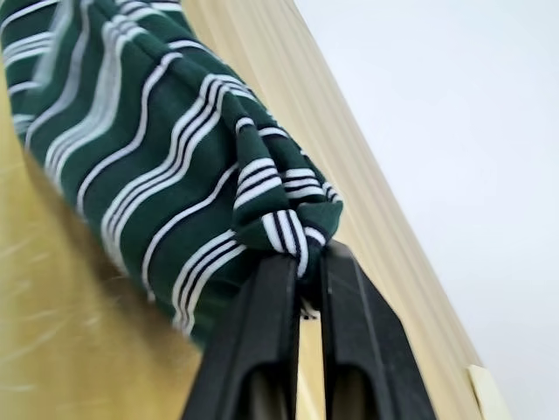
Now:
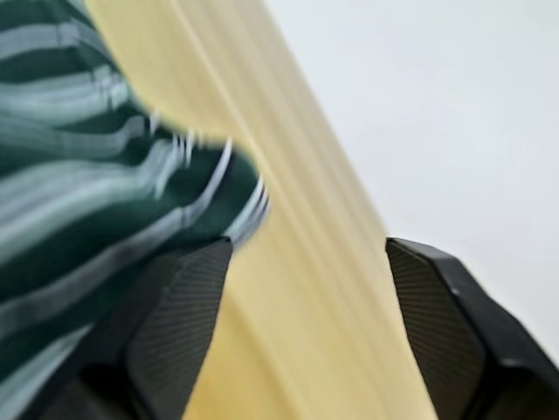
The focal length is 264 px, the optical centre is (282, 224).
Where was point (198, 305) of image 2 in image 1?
on the gripper
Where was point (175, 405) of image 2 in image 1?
on the gripper
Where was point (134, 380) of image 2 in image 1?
on the gripper
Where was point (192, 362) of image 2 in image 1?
on the gripper
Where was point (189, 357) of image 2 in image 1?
on the gripper
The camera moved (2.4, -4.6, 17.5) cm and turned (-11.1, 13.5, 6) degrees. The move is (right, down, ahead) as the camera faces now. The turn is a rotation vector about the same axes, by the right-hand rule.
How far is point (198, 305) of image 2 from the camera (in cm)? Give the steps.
Match in image 1: it moves with the camera, so can't triangulate
Depth ~ 7.3 cm
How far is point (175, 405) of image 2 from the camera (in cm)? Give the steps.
Match in image 1: it moves with the camera, so can't triangulate
Depth ~ 6.2 cm
